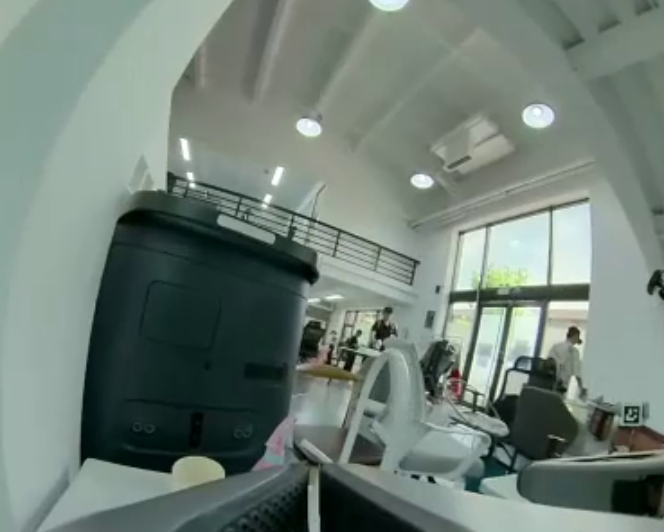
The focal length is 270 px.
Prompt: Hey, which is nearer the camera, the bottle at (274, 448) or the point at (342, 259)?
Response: bottle at (274, 448)

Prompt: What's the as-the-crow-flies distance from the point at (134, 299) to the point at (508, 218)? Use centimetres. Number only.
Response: 687.1

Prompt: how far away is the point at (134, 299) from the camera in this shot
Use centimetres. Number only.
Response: 47.1

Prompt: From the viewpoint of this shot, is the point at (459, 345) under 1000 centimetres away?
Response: yes

